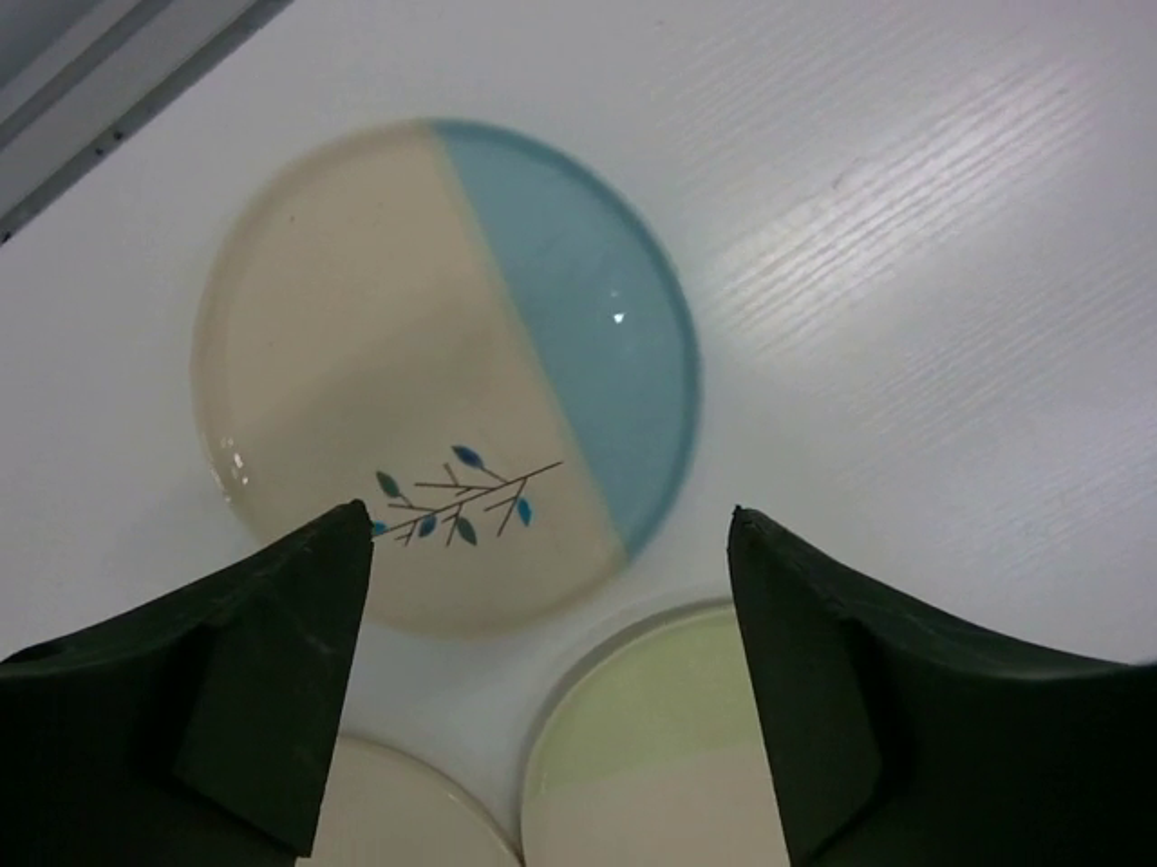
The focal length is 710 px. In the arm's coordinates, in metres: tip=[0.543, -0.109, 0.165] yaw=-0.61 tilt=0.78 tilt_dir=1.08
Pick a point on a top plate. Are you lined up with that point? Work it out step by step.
Top plate: at (447, 338)
Where the gripper would land if lowered vertically: (608, 445)
Gap right in the image ~ -0.065 m
Gap up in the image ~ 0.045 m
Image right, in the arm's axes = (cos(yaw), sin(yaw)) = (cos(-0.61), sin(-0.61)) = (0.820, -0.573)
Image up, in the arm's axes = (-sin(yaw), cos(yaw)) = (0.573, 0.820)
Move = gap right * image right + gap up * image up = -0.065 * (0.820, -0.573) + 0.045 * (0.573, 0.820) = (-0.028, 0.074) m
New position = tip + move = (0.543, -0.109) + (-0.028, 0.074) = (0.515, -0.035) m
Length of the move = sqrt((-0.028)**2 + 0.074**2) = 0.079 m
Lined up (within 0.02 m)? 0.079 >= 0.02, so no
